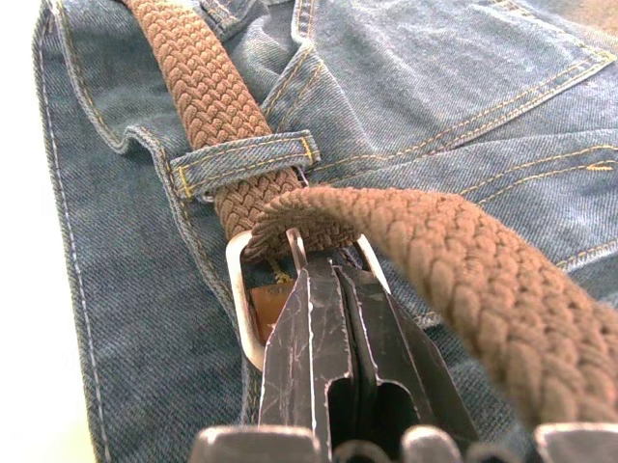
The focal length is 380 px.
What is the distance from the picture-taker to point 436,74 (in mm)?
191

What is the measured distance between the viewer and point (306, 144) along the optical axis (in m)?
0.129

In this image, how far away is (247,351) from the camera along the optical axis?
0.086 meters

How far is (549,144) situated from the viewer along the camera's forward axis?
157 mm

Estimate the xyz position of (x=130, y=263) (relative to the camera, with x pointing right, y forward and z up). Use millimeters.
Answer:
(-56, 118, -11)

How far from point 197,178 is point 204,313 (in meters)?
0.040

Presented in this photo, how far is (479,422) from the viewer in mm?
90

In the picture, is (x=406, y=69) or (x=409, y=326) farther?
(x=406, y=69)

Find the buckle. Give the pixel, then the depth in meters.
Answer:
[253,288], 0.097 meters

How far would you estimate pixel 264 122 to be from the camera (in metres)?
0.132

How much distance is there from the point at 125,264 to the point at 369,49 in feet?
0.506

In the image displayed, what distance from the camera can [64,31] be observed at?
0.144 m

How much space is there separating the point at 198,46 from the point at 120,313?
0.099 m

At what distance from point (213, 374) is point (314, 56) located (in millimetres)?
132

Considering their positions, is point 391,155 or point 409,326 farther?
point 391,155

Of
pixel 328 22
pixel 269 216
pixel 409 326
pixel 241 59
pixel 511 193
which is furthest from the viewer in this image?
pixel 328 22

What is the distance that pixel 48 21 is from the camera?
15.2cm

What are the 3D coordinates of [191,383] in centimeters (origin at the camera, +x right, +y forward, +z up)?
(-3.1, 9.8, -4.0)
